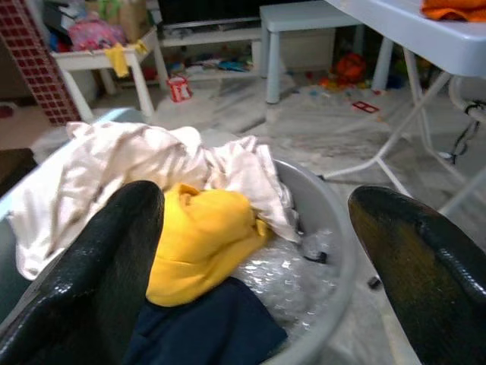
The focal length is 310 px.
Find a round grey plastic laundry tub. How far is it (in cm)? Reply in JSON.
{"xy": [321, 211], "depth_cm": 40.7}
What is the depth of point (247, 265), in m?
0.300
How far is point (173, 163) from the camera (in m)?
0.389
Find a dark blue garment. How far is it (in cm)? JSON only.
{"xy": [226, 327], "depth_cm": 24.8}
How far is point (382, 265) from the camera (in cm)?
8.6
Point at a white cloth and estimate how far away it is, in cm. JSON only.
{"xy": [110, 155], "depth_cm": 35.7}
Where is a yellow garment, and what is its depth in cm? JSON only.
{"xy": [211, 231], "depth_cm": 27.9}
